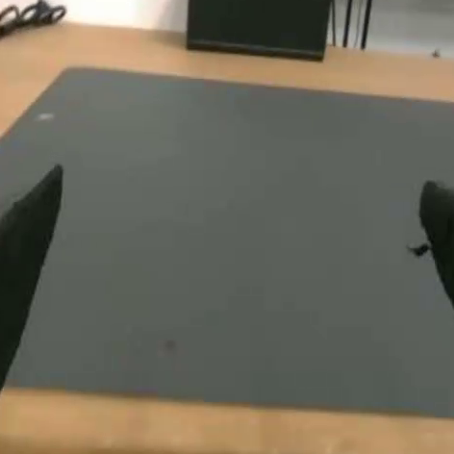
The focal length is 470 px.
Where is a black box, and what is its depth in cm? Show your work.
Location: (253, 8)
Opposite edges: (189, 1), (329, 13)
Apparent span = √((329 − 189)² + (13 − 1)²) = 141 px
Physical span ≈ 19.6 cm
Depth = focal length × physical span / apparent span = 470 × 19.6 / 141 = 65.3 cm
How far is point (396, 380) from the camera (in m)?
0.200
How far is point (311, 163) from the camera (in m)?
0.372
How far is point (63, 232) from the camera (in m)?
0.270
